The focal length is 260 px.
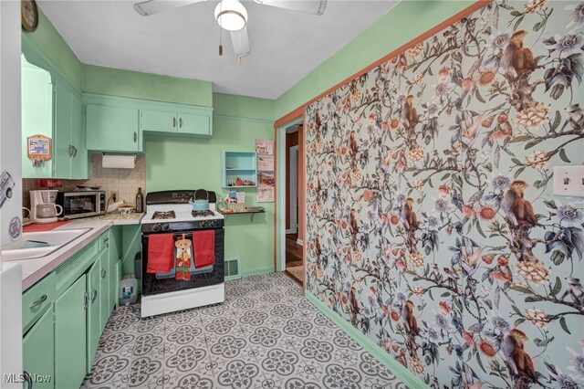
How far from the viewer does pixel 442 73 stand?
1.40 metres

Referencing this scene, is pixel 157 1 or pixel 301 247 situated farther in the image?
pixel 301 247

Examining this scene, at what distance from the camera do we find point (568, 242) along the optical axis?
0.97 metres

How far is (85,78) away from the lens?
98.7 inches

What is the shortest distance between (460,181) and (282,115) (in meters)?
2.48

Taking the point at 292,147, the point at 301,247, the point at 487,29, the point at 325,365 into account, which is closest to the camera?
the point at 487,29

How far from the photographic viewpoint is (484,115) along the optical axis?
4.00ft

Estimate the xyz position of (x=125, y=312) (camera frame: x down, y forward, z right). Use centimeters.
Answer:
(113, 250, -159)

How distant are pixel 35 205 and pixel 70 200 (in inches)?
10.6

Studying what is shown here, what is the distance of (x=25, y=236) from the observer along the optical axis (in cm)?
167

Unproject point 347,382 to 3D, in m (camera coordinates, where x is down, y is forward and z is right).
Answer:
(1.20, 1.68, 0.35)

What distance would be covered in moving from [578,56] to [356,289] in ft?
5.85

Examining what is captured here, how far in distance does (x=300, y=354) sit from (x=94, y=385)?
1330 millimetres

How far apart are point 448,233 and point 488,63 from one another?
829 mm

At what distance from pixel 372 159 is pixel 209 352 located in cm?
188

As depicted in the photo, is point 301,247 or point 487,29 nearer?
point 487,29

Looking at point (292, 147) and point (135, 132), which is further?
point (292, 147)

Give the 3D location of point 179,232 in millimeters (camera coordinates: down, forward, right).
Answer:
(356, 2455, -1060)

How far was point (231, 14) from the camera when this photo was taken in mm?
1309

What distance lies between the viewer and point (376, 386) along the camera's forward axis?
164 centimetres

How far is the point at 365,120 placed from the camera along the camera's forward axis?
1.95 m

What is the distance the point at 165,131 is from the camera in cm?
277

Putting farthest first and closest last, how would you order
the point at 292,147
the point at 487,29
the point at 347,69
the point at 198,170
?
the point at 292,147
the point at 198,170
the point at 347,69
the point at 487,29
